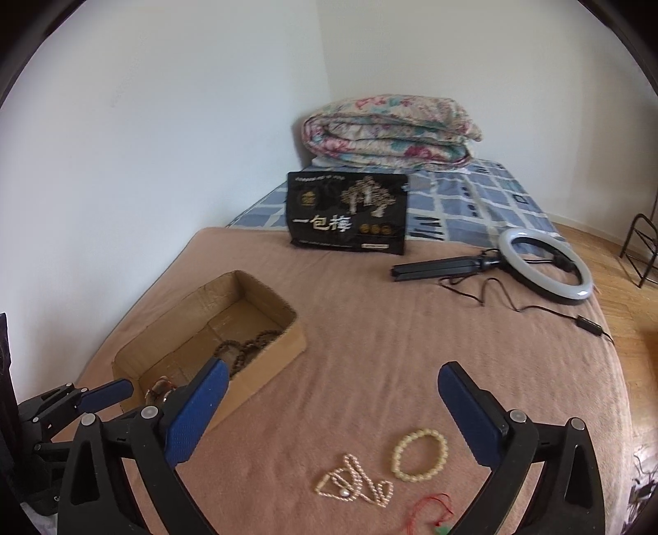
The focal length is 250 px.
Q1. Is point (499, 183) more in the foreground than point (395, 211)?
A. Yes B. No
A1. B. No

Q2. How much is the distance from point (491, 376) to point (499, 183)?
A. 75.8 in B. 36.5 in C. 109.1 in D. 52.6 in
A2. B. 36.5 in

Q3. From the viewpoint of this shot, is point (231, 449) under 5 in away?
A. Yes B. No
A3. B. No

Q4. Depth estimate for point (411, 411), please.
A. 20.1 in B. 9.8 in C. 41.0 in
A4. B. 9.8 in

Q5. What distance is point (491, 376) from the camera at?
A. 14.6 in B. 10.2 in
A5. B. 10.2 in

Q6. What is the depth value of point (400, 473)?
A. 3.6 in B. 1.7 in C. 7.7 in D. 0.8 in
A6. C. 7.7 in

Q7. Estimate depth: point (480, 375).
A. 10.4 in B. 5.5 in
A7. A. 10.4 in

